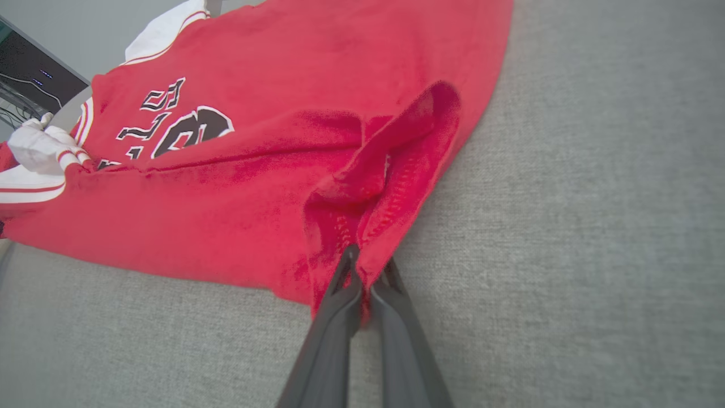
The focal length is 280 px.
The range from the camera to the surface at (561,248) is 3.2 inches.
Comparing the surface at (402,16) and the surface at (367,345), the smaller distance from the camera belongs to the surface at (367,345).
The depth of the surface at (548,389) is 2.8 inches.
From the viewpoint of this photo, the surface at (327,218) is 4.0 inches away.
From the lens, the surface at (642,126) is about 3.4 inches away.
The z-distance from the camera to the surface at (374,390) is 3.5 inches.
